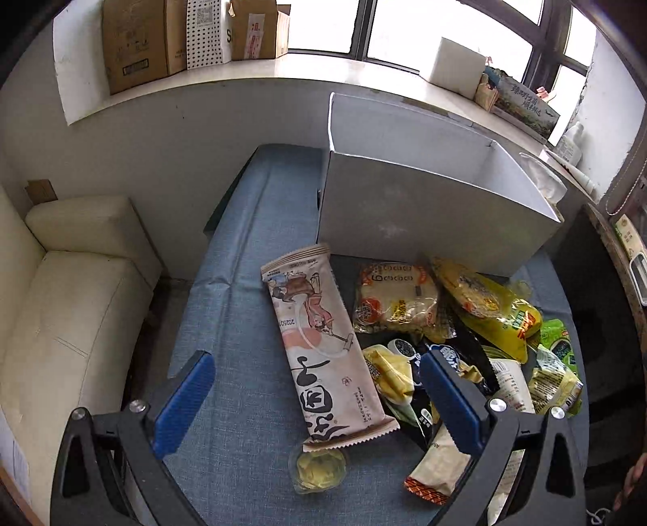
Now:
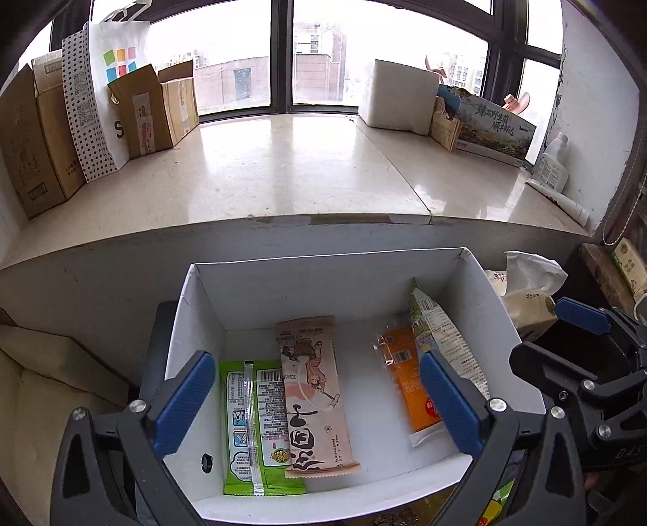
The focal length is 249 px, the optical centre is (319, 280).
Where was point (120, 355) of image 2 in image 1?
[177, 218]
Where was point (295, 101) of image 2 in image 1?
[369, 55]
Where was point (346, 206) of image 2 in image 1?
[423, 100]
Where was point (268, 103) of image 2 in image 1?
[347, 51]
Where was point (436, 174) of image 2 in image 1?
[477, 114]
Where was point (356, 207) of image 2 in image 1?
[429, 103]
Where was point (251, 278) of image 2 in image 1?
[367, 113]
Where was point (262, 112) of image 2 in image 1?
[341, 56]
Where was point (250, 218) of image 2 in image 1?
[367, 87]
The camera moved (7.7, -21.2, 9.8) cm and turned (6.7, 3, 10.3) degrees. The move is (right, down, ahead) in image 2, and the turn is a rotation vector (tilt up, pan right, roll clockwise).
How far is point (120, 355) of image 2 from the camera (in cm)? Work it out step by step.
Same point in image 1: (177, 218)
Lens distortion: too large to triangulate
Estimated depth: about 44.9 cm
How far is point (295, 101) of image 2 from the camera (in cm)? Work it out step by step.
Same point in image 1: (369, 55)
Lens distortion: too large to triangulate
Estimated depth: about 59.8 cm
